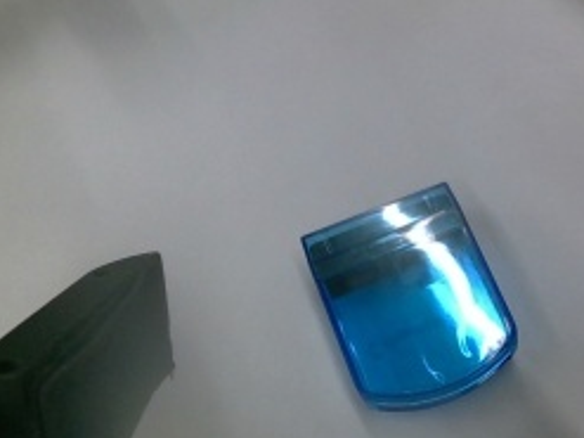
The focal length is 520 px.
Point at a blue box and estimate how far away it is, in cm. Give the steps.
Position in the image: (407, 311)
Edges: (378, 209), (450, 396)
Apparent size = √((450 - 378)² + (396 - 209)²) = 200 px
True size ≈ 5.8 cm
Depth = focal length · true size / apparent size = 520 · 5.8 / 200 = 15.1 cm
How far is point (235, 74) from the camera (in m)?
0.231
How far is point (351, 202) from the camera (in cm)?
18.8
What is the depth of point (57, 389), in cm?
6.1
